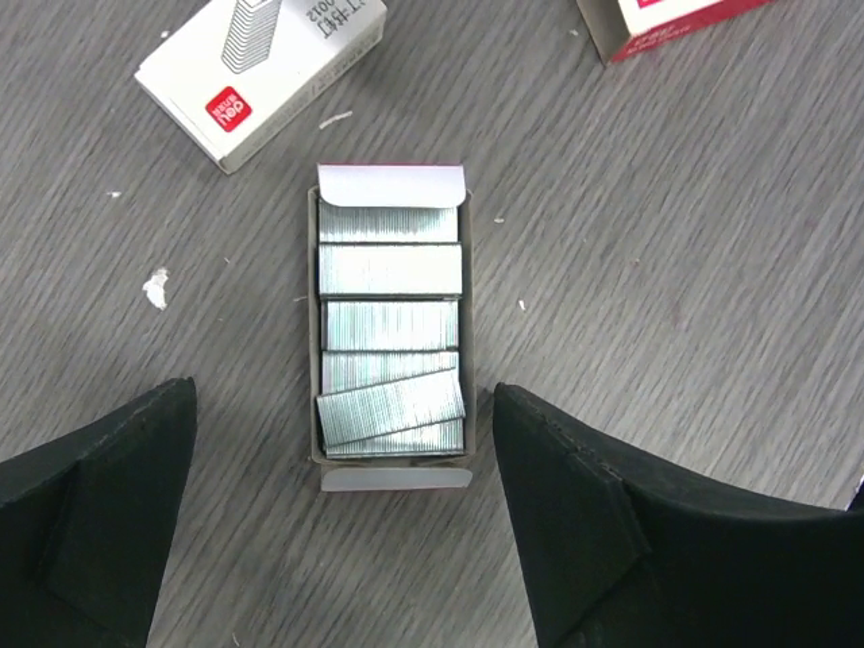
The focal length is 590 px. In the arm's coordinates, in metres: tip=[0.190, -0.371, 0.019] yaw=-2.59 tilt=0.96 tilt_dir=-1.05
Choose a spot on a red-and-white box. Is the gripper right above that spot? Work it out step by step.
Red-and-white box: pixel (625, 39)
Where the gripper would land: (343, 397)
Offset right in the picture ≈ 0.070 m
Offset up in the picture ≈ 0.092 m
Picture right, in the arm's axes = (cos(yaw), sin(yaw)) = (cos(-2.59), sin(-2.59)) = (-0.852, -0.524)
Picture up, in the arm's axes = (-sin(yaw), cos(yaw)) = (0.524, -0.852)
Move = offset right · picture right + offset up · picture up = 0.070 · (-0.852, -0.524) + 0.092 · (0.524, -0.852) = (-0.011, -0.115) m
New position = tip + move = (0.190, -0.371) + (-0.011, -0.115) = (0.179, -0.486) m
Length of the move = √((-0.011)² + (-0.115)²) = 0.116 m
Lined up (within 0.02 m)? 0.116 ≥ 0.02, so no
